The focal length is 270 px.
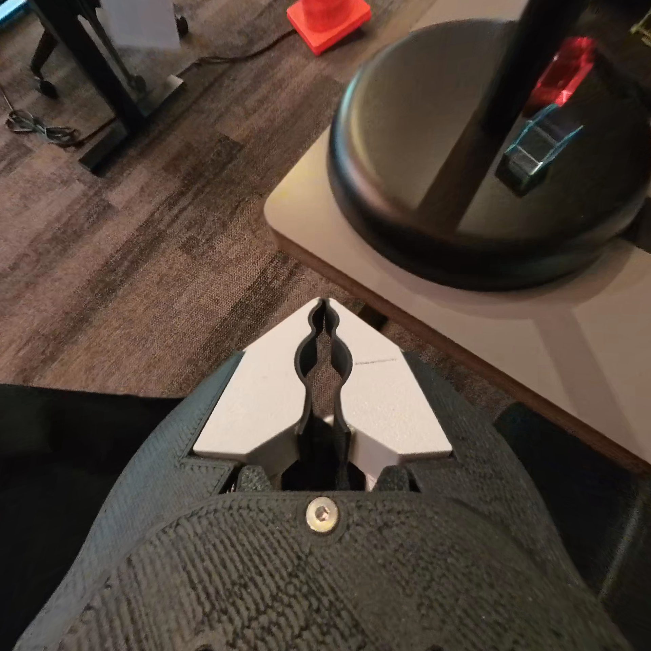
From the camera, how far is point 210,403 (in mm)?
77

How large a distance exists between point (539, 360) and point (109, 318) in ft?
3.838

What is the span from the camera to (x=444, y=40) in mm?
224

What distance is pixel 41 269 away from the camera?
99.5cm

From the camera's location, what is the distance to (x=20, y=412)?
20.9 centimetres

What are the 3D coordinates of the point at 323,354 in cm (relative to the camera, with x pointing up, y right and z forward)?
(-9.6, -0.5, 89.1)

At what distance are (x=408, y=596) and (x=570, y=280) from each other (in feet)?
0.816

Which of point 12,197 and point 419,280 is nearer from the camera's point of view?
point 419,280

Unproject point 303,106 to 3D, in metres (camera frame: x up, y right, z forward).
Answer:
(0.933, -0.095, 1.163)

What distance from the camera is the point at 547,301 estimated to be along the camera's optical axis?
0.660 feet

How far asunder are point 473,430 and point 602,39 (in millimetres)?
384

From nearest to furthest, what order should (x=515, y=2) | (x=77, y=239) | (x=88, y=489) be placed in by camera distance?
1. (x=88, y=489)
2. (x=515, y=2)
3. (x=77, y=239)

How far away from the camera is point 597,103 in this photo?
0.666ft

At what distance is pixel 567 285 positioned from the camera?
204mm

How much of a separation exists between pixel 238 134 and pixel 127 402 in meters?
1.232

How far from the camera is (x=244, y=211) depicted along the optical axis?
1.036 metres

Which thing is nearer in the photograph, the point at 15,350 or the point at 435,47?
the point at 435,47
